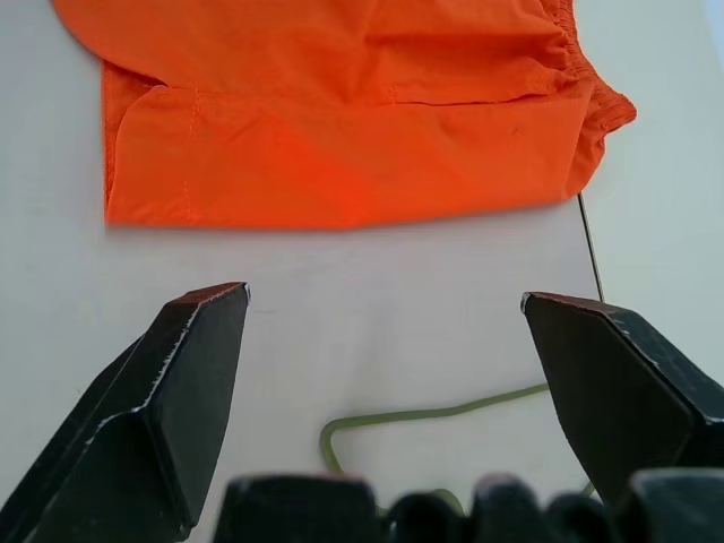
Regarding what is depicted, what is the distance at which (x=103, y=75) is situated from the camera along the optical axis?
6.79 inches

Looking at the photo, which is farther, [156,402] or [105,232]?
[105,232]

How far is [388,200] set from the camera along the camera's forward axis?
221 millimetres

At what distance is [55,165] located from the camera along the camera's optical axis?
154mm

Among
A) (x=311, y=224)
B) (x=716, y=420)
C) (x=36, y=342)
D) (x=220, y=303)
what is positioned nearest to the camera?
(x=716, y=420)

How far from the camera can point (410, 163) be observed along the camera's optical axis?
0.232 m

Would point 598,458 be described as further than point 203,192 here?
No

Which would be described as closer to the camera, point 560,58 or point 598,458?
point 598,458

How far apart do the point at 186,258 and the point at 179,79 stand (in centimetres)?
7.4

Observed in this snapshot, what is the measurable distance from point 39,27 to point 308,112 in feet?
0.350

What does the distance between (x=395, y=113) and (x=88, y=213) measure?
0.500ft

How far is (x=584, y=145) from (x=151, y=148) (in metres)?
0.244

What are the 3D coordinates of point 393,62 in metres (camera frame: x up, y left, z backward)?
(0.112, -0.020, -0.241)

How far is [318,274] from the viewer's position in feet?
0.639

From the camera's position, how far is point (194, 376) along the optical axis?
69 mm

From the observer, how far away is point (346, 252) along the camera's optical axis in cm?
20.5

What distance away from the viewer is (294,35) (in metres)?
0.215

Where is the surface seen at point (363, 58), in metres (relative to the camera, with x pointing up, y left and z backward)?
(0.111, -0.004, -0.233)

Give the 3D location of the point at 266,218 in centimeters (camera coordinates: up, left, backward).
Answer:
(2.2, 3.8, -19.0)

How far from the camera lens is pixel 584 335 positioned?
0.254ft

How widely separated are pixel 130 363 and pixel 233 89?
159mm

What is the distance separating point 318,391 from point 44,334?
0.315 ft

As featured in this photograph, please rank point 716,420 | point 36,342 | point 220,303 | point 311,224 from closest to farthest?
point 716,420 → point 220,303 → point 36,342 → point 311,224
